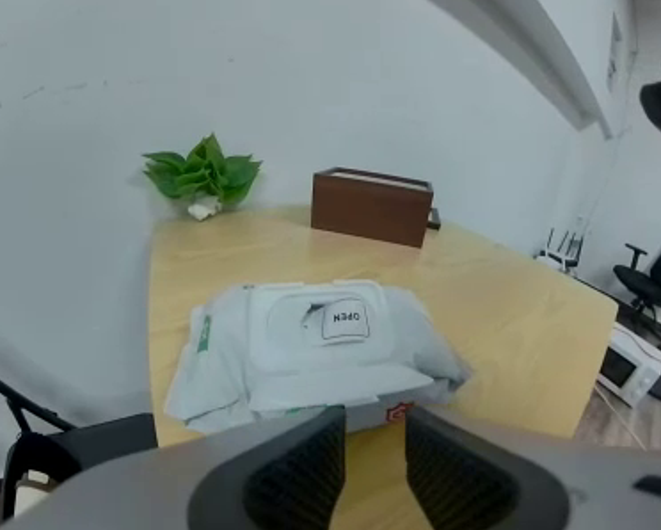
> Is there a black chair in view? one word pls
Yes
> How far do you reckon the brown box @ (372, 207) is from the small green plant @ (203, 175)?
29.6 centimetres
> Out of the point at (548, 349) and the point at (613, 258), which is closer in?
the point at (548, 349)
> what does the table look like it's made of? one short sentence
The table looks like it's made of light-coloured wood.
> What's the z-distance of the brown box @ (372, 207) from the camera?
44.3 centimetres
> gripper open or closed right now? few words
Open, jaws apart
